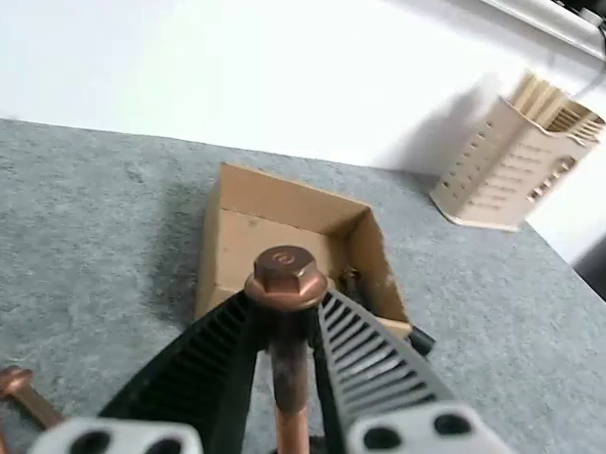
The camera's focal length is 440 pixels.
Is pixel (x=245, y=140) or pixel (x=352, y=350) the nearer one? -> pixel (x=352, y=350)
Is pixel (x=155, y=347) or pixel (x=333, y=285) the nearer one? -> pixel (x=155, y=347)
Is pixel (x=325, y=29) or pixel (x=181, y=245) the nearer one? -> pixel (x=181, y=245)
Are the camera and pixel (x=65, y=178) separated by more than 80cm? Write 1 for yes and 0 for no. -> 0
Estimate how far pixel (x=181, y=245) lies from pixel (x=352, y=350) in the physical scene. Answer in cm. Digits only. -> 29.9
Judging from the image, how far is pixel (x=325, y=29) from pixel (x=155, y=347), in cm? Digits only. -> 35.2
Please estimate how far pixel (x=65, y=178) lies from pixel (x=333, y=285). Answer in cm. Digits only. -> 25.0
